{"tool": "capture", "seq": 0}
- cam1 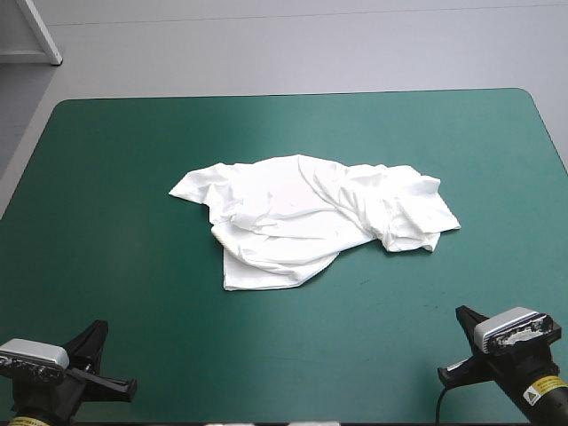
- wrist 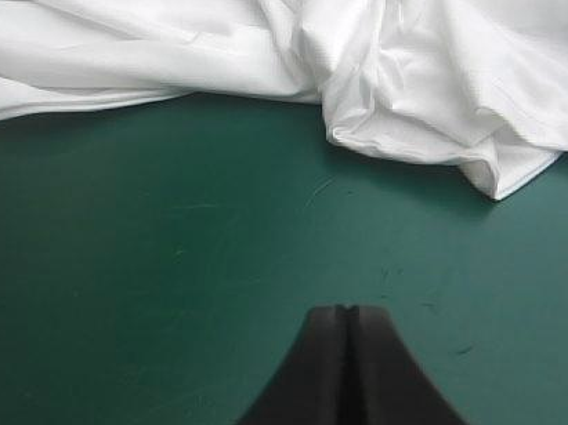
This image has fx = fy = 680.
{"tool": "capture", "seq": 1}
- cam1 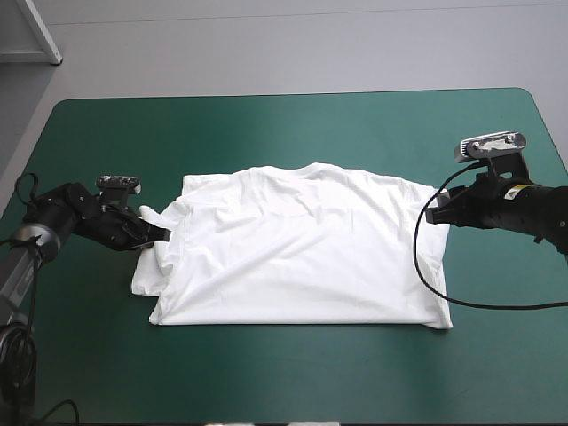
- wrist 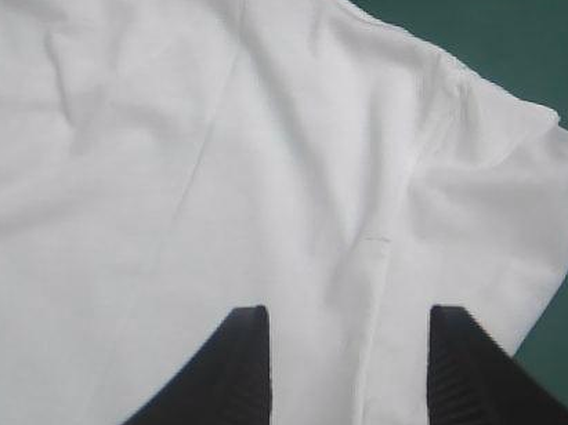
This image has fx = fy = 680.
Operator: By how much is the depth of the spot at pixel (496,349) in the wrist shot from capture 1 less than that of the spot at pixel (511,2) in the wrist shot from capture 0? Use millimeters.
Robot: 280 mm
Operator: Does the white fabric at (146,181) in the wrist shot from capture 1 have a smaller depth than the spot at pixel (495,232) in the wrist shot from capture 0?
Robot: nope
